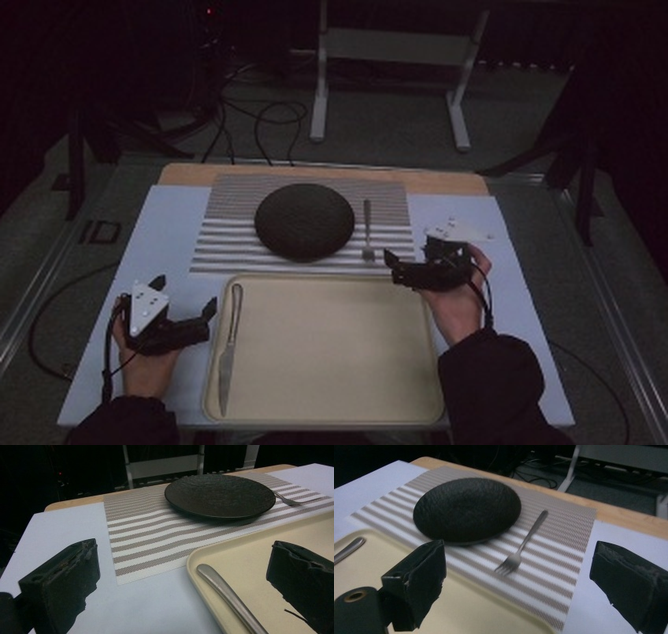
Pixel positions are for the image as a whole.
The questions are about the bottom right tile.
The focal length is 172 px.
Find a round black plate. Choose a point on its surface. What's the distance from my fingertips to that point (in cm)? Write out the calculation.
Where the fingertips would meet: at (514, 549), depth: about 11.2 cm
Round black plate: at (466, 510), depth: about 34.8 cm
Ahead = object depth - fingertip depth = 34.8 - 11.2 = 23.6 cm
Right of the fingertips: about -7.8 cm
Down from the fingertips: about -6.4 cm
Straight-line distance = sqrt(ahead^2 + right^2 + down^2) = sqrt(23.6^2 + (-7.8)^2 + (-6.4)^2) = 25.7 cm
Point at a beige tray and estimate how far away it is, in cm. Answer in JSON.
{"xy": [463, 610], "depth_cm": 22.0}
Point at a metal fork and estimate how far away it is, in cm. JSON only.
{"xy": [522, 546], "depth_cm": 29.0}
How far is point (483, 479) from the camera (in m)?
0.403
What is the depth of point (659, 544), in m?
0.295
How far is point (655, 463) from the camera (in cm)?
125.0
